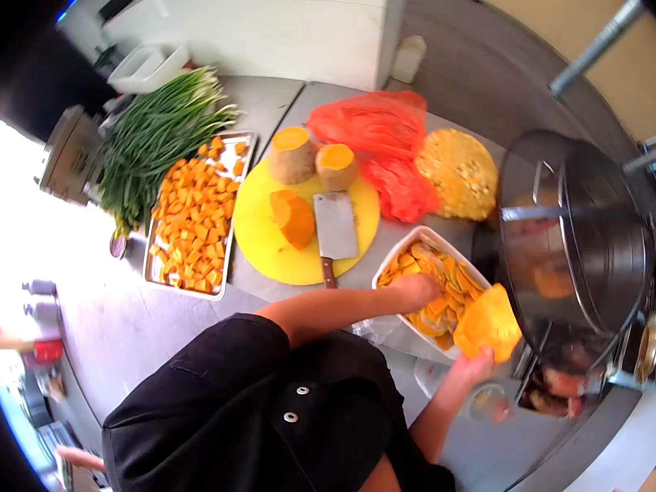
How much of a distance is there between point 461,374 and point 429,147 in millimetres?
574

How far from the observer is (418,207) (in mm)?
613

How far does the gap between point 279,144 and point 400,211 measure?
36.3 cm

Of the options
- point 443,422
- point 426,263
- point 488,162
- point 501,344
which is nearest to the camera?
point 443,422

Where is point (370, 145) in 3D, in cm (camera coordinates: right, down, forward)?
(10.6, -26.8, 62.9)

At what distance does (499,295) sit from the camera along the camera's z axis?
467 mm

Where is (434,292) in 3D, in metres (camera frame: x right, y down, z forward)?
(0.218, 0.095, 0.482)

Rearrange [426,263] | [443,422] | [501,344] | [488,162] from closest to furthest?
1. [443,422]
2. [501,344]
3. [426,263]
4. [488,162]

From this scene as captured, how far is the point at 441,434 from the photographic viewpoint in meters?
0.336

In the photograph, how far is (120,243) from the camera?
1549mm

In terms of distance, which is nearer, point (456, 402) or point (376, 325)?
point (456, 402)

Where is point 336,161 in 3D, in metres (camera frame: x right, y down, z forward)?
(0.018, -0.208, 0.600)

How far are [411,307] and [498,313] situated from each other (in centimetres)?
21.7

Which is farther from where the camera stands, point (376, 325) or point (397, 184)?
point (376, 325)

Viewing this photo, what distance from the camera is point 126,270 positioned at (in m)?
1.576

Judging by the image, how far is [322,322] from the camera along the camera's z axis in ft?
1.177

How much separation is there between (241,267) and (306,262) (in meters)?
0.224

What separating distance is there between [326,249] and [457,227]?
0.415 meters

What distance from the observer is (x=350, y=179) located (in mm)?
694

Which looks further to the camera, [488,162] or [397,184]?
[488,162]

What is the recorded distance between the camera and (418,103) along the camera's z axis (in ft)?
2.225

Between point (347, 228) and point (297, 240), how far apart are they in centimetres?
14.3

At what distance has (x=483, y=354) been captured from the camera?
15.72 inches
